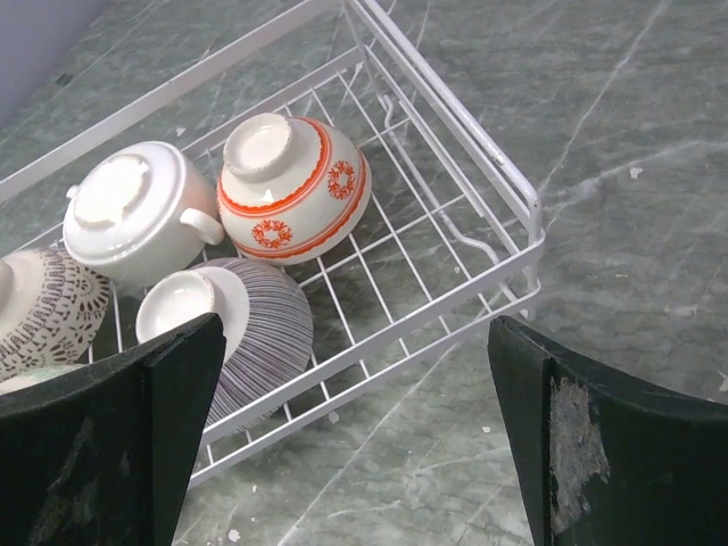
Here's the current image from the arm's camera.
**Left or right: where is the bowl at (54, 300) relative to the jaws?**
left

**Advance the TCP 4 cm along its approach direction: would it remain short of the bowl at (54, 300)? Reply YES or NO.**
YES

